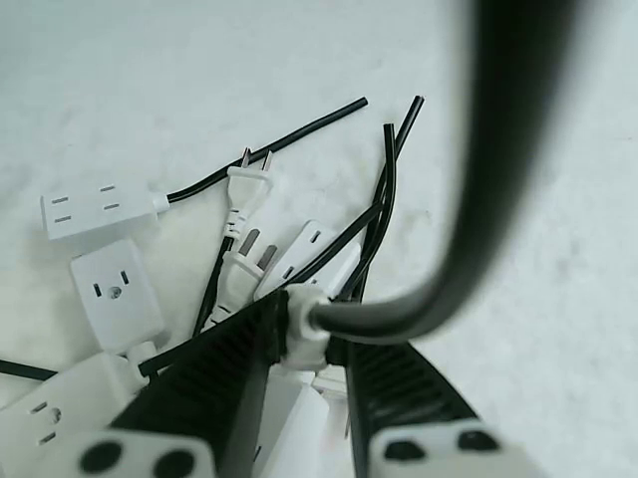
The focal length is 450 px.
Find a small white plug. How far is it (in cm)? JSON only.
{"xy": [249, 184], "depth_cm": 24.4}
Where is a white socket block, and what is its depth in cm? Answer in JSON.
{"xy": [81, 398], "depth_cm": 16.8}
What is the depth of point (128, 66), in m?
0.306
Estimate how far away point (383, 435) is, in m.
0.076
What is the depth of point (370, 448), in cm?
7.5
